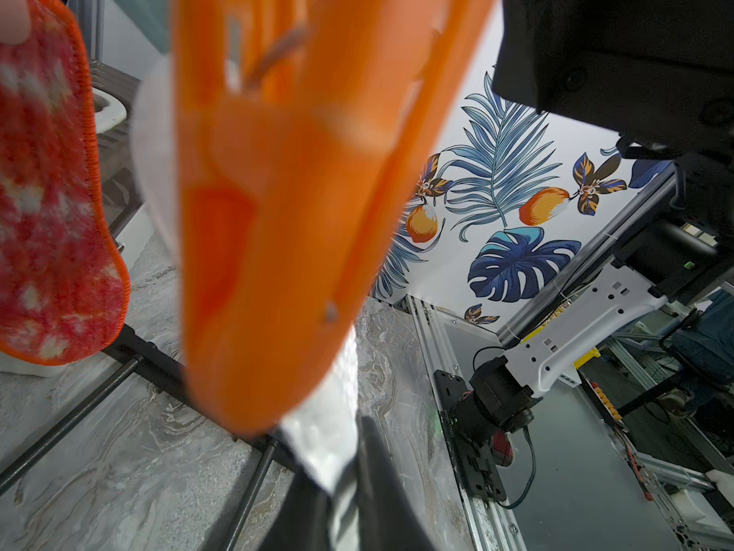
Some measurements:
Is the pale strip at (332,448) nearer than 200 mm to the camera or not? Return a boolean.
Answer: true
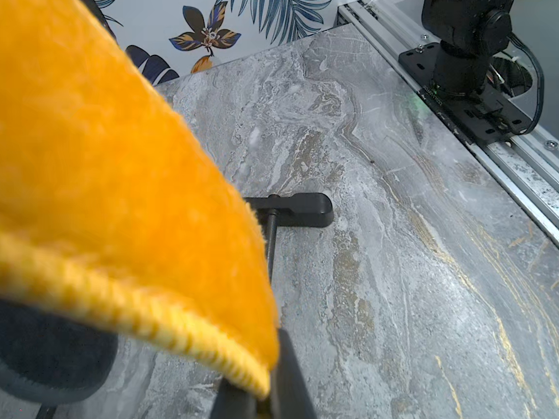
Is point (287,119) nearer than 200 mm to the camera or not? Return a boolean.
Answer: false
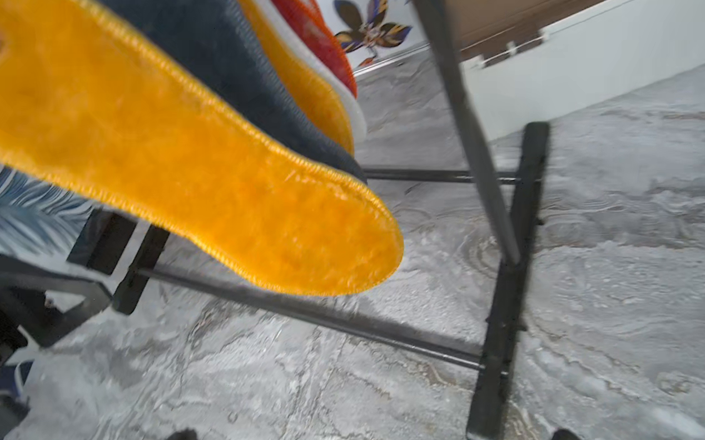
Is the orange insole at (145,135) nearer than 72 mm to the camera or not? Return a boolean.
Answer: false
